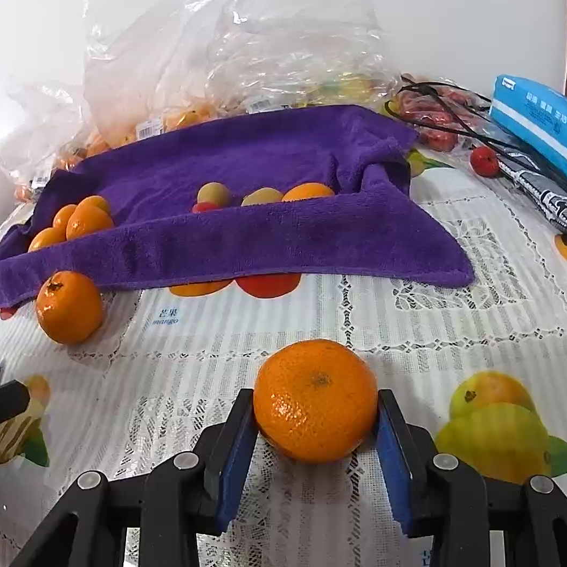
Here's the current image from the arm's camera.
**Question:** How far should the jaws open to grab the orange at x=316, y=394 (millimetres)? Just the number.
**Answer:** 40

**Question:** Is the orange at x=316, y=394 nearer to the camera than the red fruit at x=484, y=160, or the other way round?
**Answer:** orange

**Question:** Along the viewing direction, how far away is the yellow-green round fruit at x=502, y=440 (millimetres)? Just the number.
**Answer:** 108

